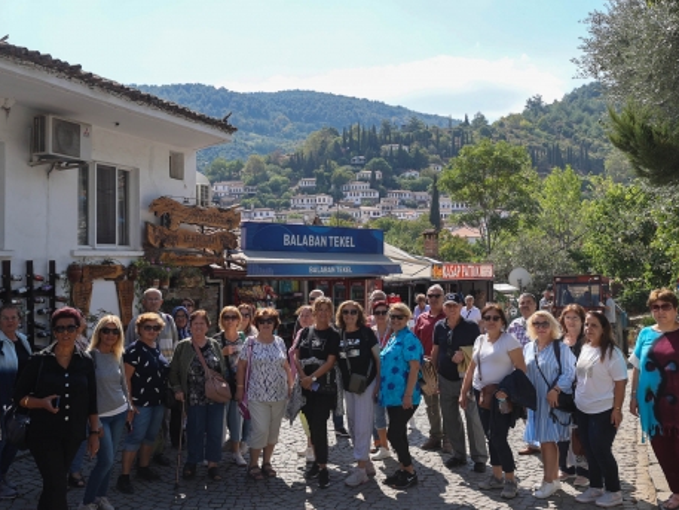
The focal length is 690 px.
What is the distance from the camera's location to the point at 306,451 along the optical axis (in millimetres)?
7369

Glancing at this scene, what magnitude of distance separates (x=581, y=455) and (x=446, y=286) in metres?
20.0

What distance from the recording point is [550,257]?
36.6 meters

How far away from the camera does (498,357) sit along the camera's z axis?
20.6 feet

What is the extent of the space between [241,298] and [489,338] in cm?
810

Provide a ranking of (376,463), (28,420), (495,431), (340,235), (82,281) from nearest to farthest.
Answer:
(28,420)
(495,431)
(376,463)
(82,281)
(340,235)

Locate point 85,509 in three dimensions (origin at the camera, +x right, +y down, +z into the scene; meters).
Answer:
(-2.02, 2.02, 5.37)

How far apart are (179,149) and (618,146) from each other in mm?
6920

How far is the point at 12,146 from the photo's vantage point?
8.29m

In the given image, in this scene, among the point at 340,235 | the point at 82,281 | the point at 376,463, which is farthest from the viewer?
the point at 340,235

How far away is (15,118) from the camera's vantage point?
8309 millimetres

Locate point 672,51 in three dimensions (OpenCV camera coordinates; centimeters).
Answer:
(411, -252, 881)

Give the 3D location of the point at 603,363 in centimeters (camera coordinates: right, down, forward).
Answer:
(217, 89, 583)

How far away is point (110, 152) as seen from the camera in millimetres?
10001

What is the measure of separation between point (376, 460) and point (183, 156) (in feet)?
21.9

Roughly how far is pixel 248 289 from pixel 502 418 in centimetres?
858

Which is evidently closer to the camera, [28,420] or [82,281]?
[28,420]

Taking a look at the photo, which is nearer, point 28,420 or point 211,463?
point 28,420

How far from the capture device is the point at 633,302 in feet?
107

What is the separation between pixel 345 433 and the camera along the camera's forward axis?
27.4 ft

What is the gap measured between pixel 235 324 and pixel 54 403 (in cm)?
252

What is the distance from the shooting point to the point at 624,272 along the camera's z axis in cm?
2595
